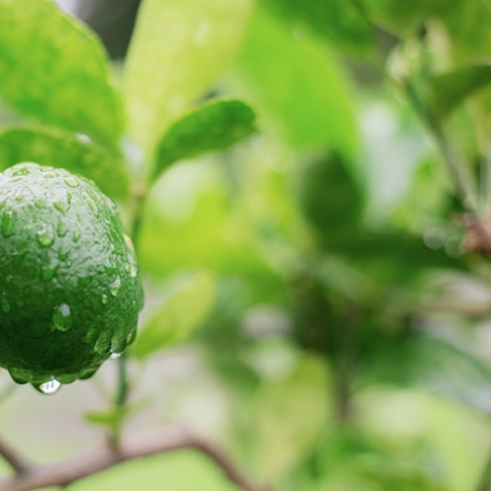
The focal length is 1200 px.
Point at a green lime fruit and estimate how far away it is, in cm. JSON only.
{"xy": [41, 276], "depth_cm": 26.1}
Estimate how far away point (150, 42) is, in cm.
35.2
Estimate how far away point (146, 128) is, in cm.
35.9
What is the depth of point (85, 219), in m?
0.267
